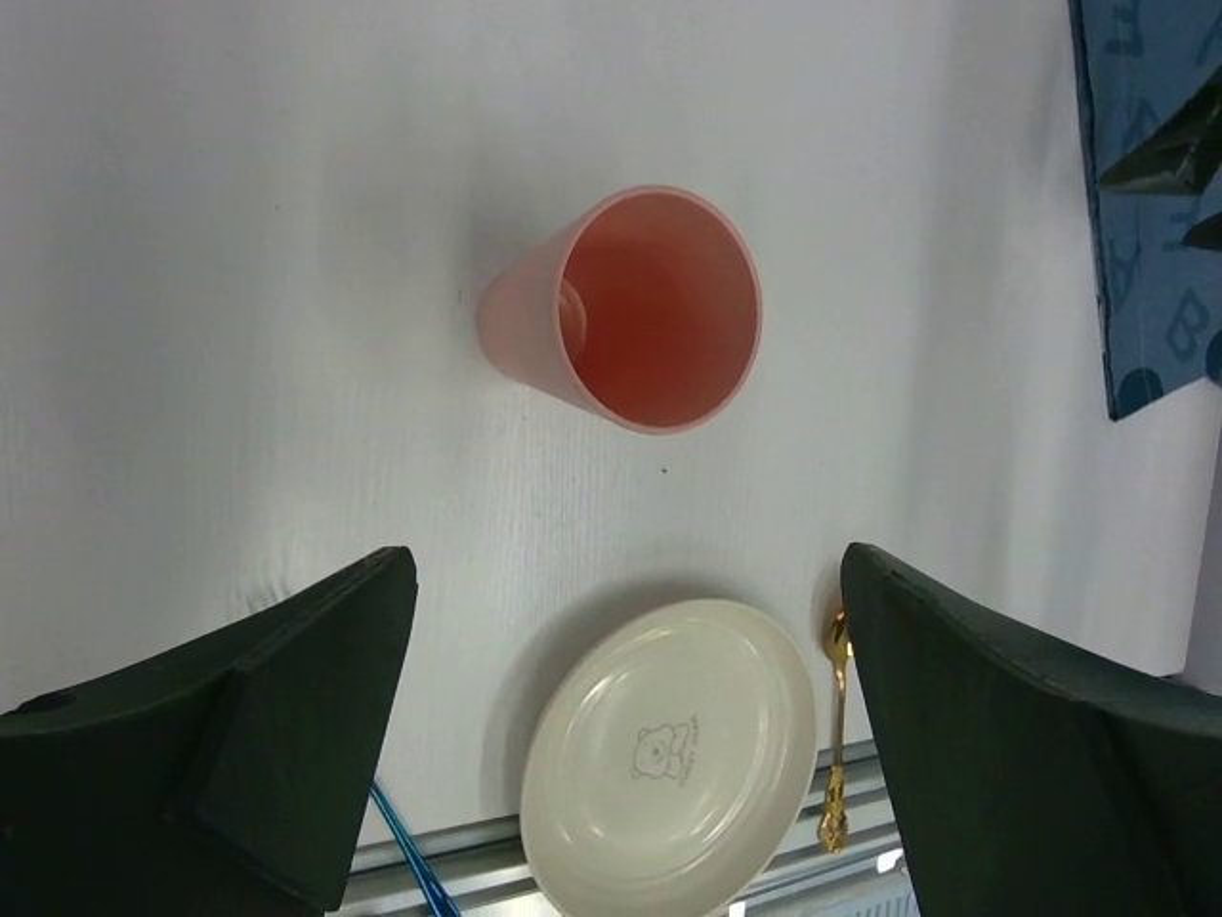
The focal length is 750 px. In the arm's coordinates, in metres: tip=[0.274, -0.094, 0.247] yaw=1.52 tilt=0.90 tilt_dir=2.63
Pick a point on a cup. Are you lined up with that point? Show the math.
Cup: pixel (625, 316)
Spot straight below the gripper: (392, 463)
Error right in the picture ≈ 0.105 m
Error up in the picture ≈ 0.069 m
Picture right, in the arm's axes = (cos(yaw), sin(yaw)) = (cos(1.52), sin(1.52)) = (0.051, 0.999)
Picture up, in the arm's axes = (-sin(yaw), cos(yaw)) = (-0.999, 0.051)
Move = error right × picture right + error up × picture up = 0.105 × (0.051, 0.999) + 0.069 × (-0.999, 0.051) = (-0.064, 0.108) m
Goal = tip + move = (0.274, -0.094) + (-0.064, 0.108) = (0.210, 0.014) m
Length of the move = √((-0.064)² + 0.108²) = 0.126 m
Lined up (within 0.02 m)? 0.126 ≥ 0.02, so no
